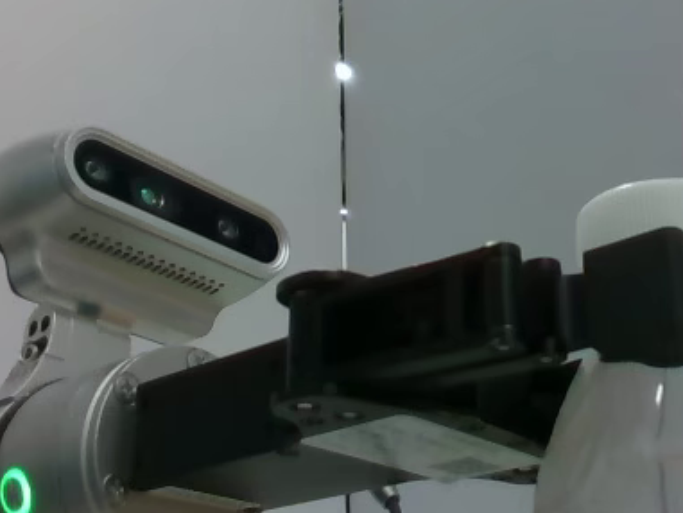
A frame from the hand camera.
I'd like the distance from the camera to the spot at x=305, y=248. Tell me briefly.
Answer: The spot at x=305, y=248 appears at a camera distance of 0.936 m.
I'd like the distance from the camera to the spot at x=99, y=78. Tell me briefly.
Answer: The spot at x=99, y=78 appears at a camera distance of 0.858 m.
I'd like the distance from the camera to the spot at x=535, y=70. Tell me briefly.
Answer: The spot at x=535, y=70 appears at a camera distance of 0.751 m.
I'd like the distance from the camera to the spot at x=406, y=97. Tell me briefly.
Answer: The spot at x=406, y=97 appears at a camera distance of 0.888 m.
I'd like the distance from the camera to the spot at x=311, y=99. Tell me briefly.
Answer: The spot at x=311, y=99 appears at a camera distance of 0.952 m.
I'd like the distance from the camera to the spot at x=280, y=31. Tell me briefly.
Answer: The spot at x=280, y=31 appears at a camera distance of 0.944 m.
